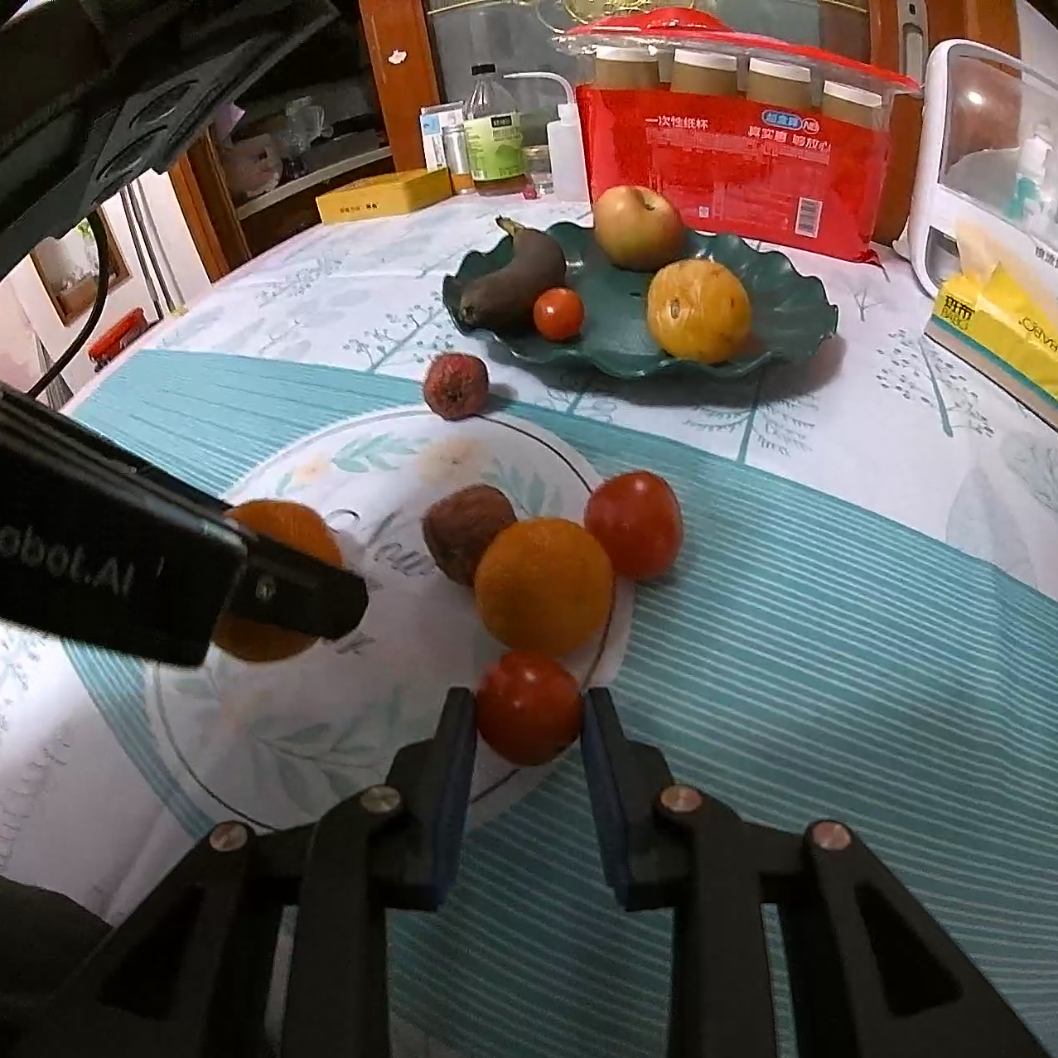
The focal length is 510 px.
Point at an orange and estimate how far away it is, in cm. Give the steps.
Location: (546, 573)
Endpoints: (475, 573), (612, 596)
Size in pixels = sqrt((612 - 475)^2 + (596 - 573)^2) = 139 px
Actual size: about 3.9 cm
Distance = focal length * actual size / size in pixels = 510 * 3.9 / 139 = 14.3 cm
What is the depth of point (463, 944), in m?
0.107
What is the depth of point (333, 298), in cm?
36.0
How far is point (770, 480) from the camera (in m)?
0.189
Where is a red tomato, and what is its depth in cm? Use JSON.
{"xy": [559, 311], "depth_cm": 24.2}
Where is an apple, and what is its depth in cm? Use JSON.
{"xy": [638, 226], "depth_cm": 27.6}
